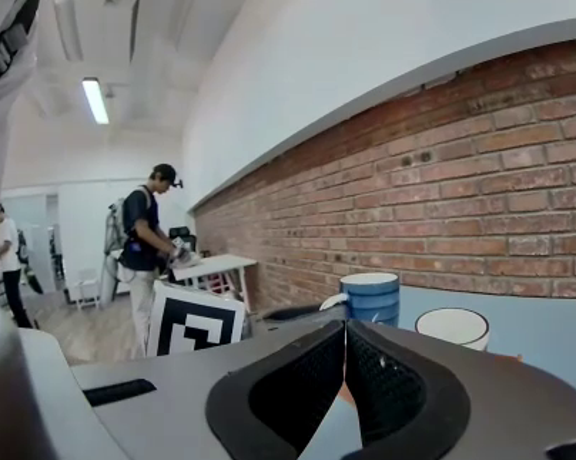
Tell me the distance between the camera and point x=438, y=211. I need it in mm. Answer: 542
Estimate how far from the lens point x=462, y=286 is. I need it in mm. Answer: 497
Say the depth of the white cup at pixel x=455, y=326. I need it in mm. Answer: 171
